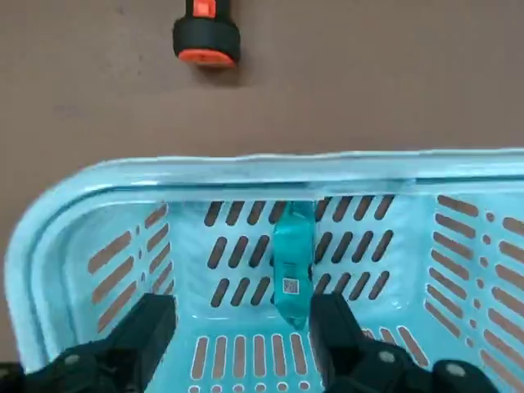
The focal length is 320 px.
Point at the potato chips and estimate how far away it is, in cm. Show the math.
Pixel: (292, 262)
Edges: (272, 264), (311, 266)
Apparent size = sqrt((311 - 272)**2 + (266 - 264)**2) = 39 px
True size ~ 3.6 cm
Depth = focal length * true size / apparent size = 320 * 3.6 / 39 = 29.5 cm
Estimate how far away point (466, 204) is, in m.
0.271
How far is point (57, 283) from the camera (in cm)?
14.8
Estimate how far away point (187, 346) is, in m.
0.317
